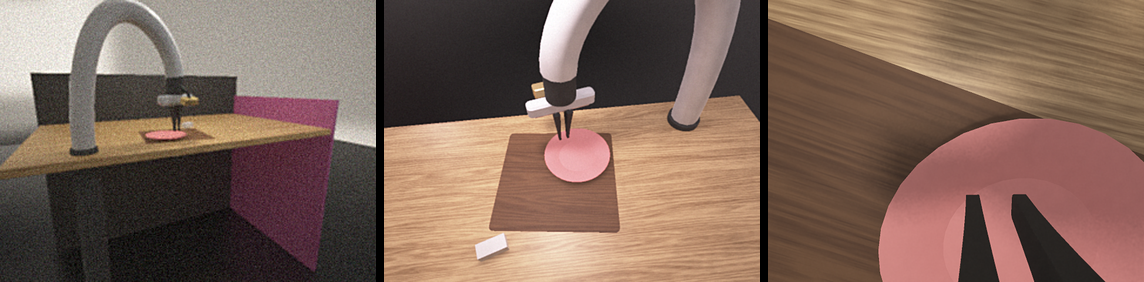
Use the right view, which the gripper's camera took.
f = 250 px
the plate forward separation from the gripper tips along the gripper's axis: 1.0 in.
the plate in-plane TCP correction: Right by 0.3 in and up by 0.4 in.
